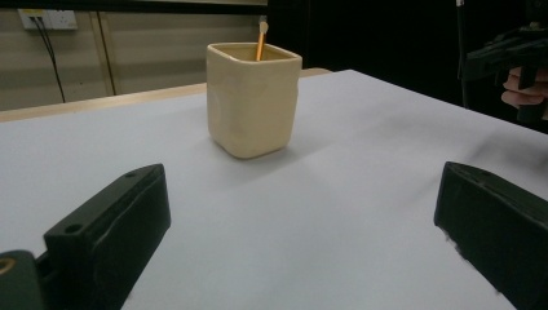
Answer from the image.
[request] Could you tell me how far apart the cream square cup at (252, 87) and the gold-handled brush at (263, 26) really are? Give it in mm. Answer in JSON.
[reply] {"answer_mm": 108}
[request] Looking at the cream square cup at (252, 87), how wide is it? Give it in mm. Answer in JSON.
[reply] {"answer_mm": 99}
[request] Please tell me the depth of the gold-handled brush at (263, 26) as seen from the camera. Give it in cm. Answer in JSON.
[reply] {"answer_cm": 32.8}
